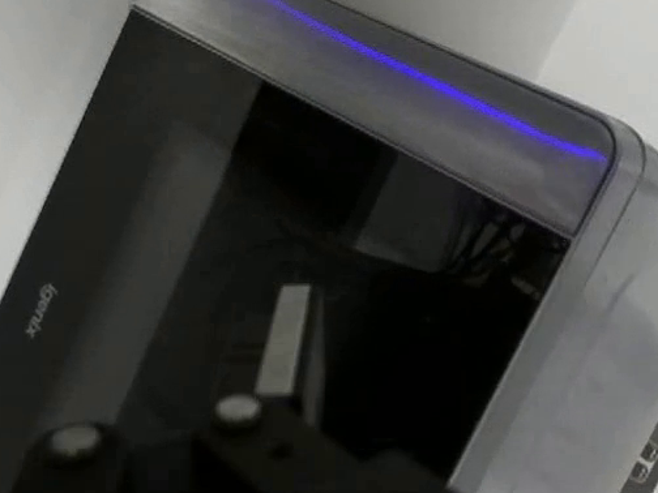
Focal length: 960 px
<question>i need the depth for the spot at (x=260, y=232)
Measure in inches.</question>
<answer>15.0in</answer>
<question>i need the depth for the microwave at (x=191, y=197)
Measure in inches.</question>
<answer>15.8in</answer>
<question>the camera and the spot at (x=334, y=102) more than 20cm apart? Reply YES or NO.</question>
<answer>YES</answer>
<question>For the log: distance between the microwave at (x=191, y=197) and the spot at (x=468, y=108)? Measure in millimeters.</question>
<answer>131mm</answer>
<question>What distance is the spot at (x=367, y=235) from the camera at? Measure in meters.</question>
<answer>0.351m</answer>
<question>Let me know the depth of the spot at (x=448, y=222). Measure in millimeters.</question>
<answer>332mm</answer>
